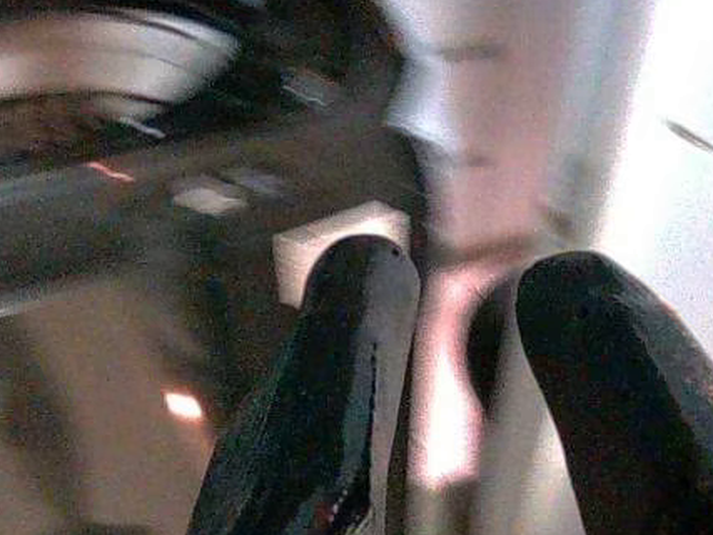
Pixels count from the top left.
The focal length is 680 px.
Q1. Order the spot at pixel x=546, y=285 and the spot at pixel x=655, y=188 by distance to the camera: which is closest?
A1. That's the spot at pixel x=546, y=285.

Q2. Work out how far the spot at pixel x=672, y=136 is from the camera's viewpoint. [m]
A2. The spot at pixel x=672, y=136 sits about 0.274 metres away.

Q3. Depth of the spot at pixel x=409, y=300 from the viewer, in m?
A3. Close to 0.101 metres.

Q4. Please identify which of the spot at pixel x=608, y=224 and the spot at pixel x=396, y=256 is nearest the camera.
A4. The spot at pixel x=396, y=256 is closer.

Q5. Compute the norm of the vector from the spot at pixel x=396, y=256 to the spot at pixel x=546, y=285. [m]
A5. 0.026 metres or so.

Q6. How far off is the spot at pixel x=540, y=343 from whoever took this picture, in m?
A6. Somewhere near 0.087 metres.

